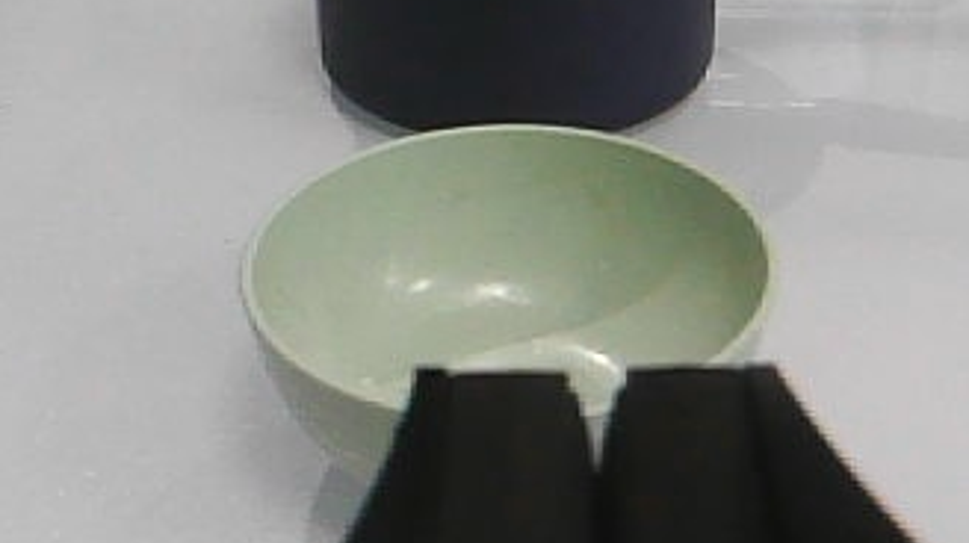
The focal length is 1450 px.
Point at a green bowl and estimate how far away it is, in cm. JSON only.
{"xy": [583, 252], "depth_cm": 43.4}
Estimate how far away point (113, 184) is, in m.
0.52
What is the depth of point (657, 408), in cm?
10.6
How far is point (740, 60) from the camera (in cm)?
61.9
